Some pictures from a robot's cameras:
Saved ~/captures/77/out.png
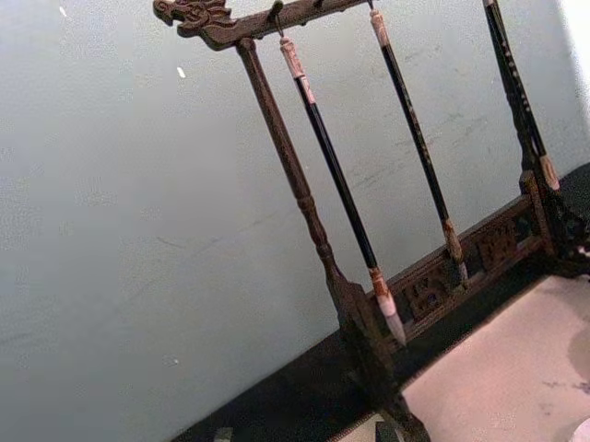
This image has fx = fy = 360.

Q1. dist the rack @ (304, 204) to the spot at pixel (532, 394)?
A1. 22.2 cm

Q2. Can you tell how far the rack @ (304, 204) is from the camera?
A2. 26.6 cm

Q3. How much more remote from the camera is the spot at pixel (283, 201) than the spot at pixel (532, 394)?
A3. 15.6 cm

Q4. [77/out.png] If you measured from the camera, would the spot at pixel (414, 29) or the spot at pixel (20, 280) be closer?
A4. the spot at pixel (20, 280)

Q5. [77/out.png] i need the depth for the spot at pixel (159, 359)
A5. 40.5 cm

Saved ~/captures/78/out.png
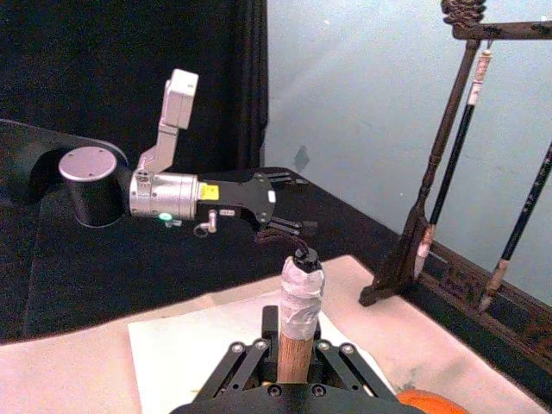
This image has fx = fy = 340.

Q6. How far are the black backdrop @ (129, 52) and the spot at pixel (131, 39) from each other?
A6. 3.1 cm

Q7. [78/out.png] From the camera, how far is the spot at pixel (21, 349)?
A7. 36.5 cm

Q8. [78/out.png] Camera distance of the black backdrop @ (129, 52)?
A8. 84.7 cm

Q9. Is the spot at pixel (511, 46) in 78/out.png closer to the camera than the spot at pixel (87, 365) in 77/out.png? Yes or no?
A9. no

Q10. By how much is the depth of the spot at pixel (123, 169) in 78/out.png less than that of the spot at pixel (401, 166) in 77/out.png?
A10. 7.4 cm

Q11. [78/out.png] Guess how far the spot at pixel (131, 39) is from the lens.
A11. 83.9 cm

